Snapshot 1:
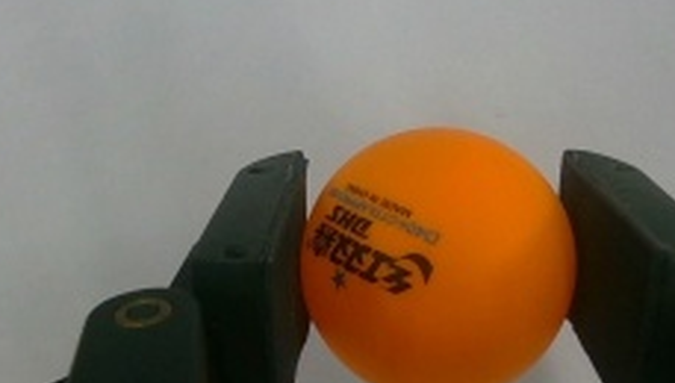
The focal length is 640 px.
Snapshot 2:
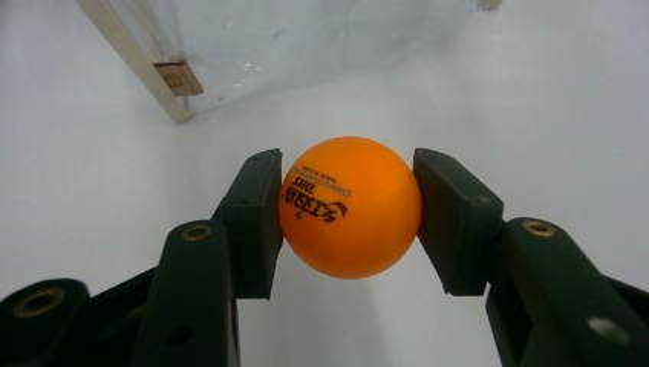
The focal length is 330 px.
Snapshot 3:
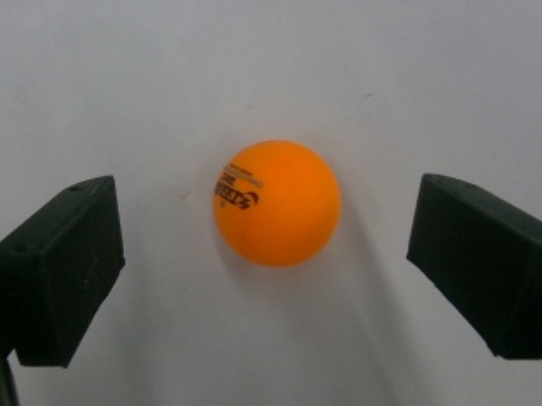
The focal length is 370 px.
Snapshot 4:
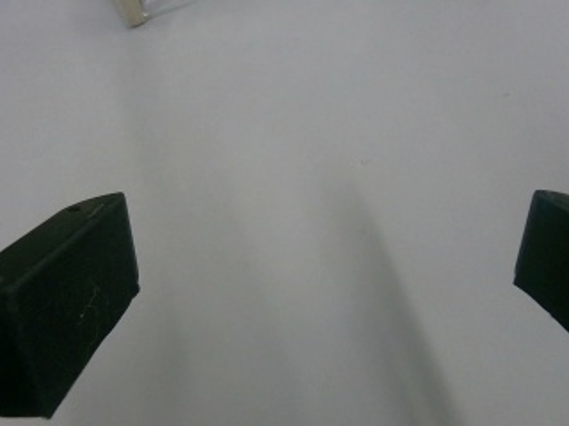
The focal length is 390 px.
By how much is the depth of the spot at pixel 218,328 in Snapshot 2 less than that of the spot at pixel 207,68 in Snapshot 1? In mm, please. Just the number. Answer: 113
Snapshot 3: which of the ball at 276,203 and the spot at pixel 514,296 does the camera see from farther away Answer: ball at 276,203
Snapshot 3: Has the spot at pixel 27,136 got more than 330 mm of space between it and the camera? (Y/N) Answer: N
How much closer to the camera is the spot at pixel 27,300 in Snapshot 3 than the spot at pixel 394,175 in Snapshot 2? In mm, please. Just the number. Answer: 30
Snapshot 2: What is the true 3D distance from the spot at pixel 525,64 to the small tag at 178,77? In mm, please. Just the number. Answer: 220
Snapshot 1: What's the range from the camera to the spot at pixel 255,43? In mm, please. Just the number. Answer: 163
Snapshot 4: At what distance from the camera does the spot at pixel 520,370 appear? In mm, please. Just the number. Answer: 151
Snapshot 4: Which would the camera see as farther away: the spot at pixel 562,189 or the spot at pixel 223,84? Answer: spot at pixel 223,84
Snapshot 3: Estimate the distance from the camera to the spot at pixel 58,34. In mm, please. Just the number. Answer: 145
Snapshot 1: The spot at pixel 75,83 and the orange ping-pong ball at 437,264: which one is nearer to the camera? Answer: orange ping-pong ball at 437,264
